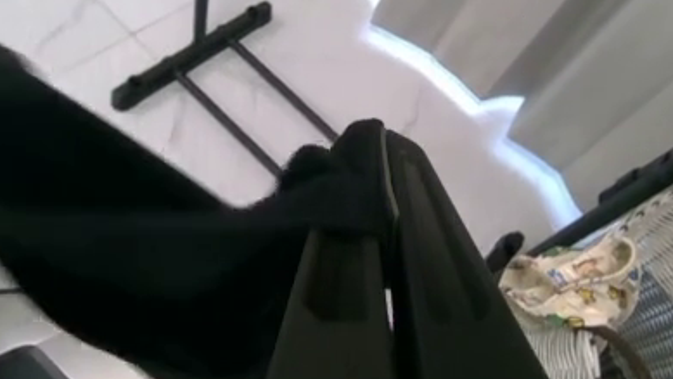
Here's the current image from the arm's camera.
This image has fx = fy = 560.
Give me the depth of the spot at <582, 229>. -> Seen from the camera, the spot at <582, 229> lies at a depth of 71.8 cm.
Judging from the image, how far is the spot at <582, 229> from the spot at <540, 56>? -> The direct distance between the spot at <582, 229> and the spot at <540, 56> works out to 52.1 cm.
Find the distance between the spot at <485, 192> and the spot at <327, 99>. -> The distance of the spot at <485, 192> from the spot at <327, 99> is about 39.0 cm.
